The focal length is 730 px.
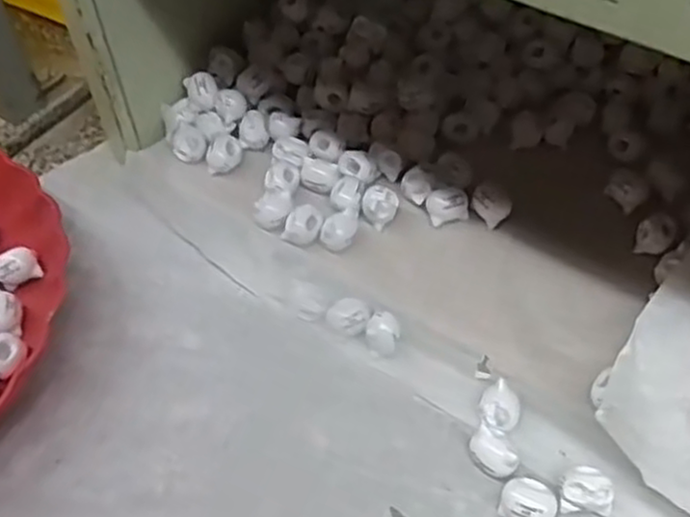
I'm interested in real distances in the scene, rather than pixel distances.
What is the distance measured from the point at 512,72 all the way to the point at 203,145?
225mm

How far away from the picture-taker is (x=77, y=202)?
47.2 cm

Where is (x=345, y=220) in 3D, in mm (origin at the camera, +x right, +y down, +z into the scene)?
(0, -23, 439)

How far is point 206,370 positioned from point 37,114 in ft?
0.88

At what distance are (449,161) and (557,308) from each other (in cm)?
11.8

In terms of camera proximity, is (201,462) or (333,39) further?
(333,39)

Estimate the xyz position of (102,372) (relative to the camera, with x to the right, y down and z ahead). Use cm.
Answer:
(-13.8, 6.5, 41.5)

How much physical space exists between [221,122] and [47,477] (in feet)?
0.80

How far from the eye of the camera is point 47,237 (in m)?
0.44

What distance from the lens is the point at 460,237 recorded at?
449mm

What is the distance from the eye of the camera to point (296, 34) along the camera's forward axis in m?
0.52

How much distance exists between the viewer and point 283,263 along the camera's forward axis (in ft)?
1.45

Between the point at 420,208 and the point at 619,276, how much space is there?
12.4 cm

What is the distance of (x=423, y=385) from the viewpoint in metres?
0.40

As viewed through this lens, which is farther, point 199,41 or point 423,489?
point 199,41

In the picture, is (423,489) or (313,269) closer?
(423,489)

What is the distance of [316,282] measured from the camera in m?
0.43

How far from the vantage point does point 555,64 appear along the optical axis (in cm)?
51.8

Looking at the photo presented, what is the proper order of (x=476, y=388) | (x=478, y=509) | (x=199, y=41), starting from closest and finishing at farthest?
1. (x=478, y=509)
2. (x=476, y=388)
3. (x=199, y=41)

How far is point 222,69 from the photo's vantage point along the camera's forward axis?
50.5 cm

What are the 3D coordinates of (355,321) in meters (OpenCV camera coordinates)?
(0.006, 0.036, 0.412)

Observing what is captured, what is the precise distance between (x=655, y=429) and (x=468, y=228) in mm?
163

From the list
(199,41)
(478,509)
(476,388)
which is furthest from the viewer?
(199,41)
